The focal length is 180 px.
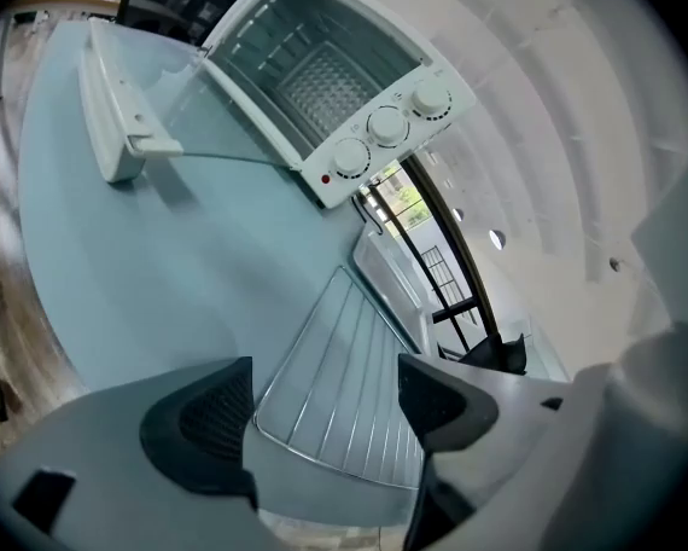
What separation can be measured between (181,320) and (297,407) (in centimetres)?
9.9

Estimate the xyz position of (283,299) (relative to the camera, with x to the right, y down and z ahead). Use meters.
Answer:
(-0.053, 0.021, 0.153)

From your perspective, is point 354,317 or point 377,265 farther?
point 377,265

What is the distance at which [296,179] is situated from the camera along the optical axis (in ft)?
0.898

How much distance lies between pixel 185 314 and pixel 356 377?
16.9 cm

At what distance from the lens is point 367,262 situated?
34.4 centimetres

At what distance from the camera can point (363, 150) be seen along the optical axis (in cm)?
20.2

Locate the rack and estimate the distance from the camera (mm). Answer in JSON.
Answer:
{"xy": [344, 383], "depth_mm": 166}

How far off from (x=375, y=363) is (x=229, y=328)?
0.185m

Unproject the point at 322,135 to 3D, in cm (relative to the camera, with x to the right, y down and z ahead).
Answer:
(-5.0, -36.2, 39.9)

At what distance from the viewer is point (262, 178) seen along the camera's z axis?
0.662 feet

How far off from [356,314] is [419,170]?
724mm

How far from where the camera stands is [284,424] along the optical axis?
0.101 metres

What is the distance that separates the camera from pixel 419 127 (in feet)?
0.575

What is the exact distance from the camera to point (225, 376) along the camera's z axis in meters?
0.055

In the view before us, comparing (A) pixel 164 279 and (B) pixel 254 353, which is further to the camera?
(B) pixel 254 353

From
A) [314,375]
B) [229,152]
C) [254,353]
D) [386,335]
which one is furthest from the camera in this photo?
[386,335]

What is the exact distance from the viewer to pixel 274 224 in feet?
0.610
